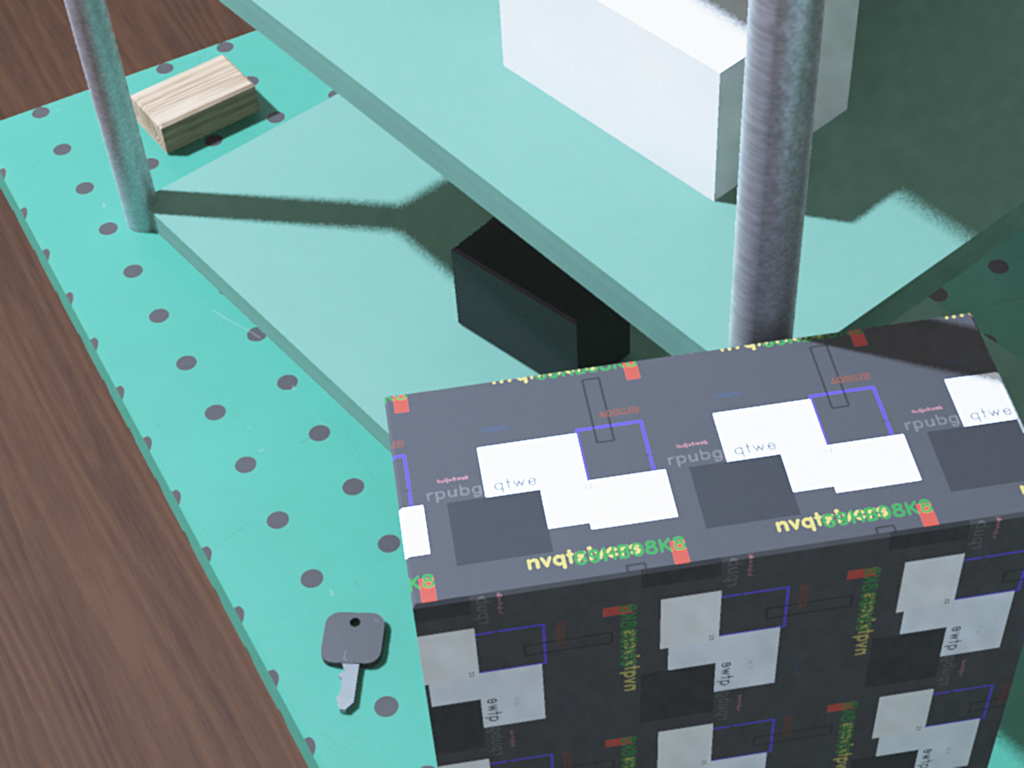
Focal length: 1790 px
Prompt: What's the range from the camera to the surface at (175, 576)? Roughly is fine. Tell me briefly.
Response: It's roughly 1.79m from the lens.

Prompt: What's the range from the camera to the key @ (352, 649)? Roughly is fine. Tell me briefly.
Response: It's roughly 0.64m from the lens.

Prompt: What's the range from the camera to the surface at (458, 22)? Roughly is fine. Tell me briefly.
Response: It's roughly 0.57m from the lens.

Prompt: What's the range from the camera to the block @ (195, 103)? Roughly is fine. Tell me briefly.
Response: It's roughly 0.83m from the lens.

